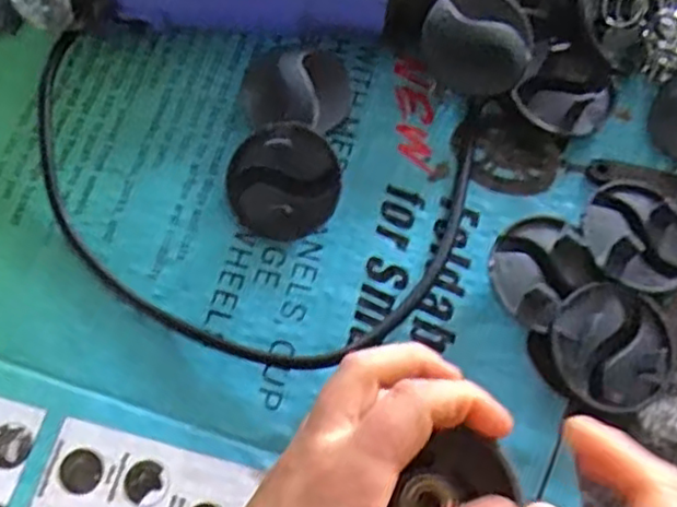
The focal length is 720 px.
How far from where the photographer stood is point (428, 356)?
293 millimetres

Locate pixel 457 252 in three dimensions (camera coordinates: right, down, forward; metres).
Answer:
(0.059, 0.000, 0.358)

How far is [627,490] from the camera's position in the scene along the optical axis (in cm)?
25.1

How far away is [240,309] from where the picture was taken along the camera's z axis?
1.120 ft

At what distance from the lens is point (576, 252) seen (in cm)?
34.6

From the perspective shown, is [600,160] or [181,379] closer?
[181,379]

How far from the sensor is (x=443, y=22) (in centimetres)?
36.9

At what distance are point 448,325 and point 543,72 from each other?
151mm

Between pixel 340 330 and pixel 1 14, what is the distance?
0.861 ft

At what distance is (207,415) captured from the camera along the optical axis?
0.324 metres

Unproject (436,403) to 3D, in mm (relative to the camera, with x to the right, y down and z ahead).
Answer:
(35, 53, 256)

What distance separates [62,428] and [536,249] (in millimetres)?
232

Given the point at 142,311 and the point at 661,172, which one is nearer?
the point at 142,311

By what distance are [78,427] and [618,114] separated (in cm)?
31.7

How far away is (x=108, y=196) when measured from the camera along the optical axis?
0.359 meters

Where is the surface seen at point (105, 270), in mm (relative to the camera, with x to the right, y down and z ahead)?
(-112, 8, 342)

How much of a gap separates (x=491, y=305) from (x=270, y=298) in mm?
106

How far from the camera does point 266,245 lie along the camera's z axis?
35.3 centimetres

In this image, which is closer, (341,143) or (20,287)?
(20,287)

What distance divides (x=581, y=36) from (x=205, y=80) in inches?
7.98

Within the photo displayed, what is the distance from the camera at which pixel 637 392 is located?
33.2cm
